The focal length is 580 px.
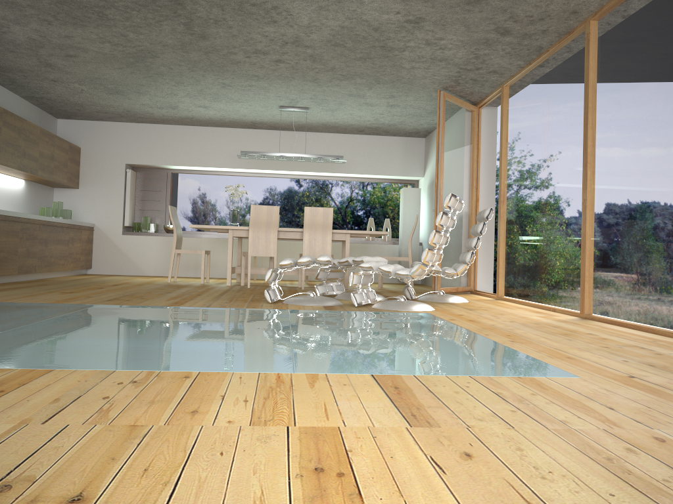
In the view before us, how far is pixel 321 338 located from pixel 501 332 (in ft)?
4.01

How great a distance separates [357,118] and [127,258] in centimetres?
427

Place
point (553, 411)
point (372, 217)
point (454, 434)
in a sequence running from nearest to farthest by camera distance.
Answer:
point (454, 434)
point (553, 411)
point (372, 217)

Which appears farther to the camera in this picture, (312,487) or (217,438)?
(217,438)

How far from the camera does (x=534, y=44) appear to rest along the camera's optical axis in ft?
17.7

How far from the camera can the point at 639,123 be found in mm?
4048

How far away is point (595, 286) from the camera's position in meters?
4.55

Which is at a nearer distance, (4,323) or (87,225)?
(4,323)

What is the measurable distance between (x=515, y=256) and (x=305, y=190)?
4.66 meters

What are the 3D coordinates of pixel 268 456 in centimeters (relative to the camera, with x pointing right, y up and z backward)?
(-15, -48, -127)

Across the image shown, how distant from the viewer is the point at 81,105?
27.3ft

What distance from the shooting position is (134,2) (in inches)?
187

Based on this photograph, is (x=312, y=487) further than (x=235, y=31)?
No

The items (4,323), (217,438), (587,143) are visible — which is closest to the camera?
(217,438)

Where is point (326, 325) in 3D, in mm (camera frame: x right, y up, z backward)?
(-64, -566, -3636)

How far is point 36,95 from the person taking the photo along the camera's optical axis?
7.85 metres

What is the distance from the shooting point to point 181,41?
5625 millimetres

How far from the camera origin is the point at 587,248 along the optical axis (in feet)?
15.3

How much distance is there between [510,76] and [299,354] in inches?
192

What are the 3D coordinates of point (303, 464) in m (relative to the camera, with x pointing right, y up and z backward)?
(-0.07, -0.48, -1.23)

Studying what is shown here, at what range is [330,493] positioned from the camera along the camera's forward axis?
1.08 meters

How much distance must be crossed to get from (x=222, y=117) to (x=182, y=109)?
2.12 feet

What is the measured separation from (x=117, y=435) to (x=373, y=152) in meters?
8.60
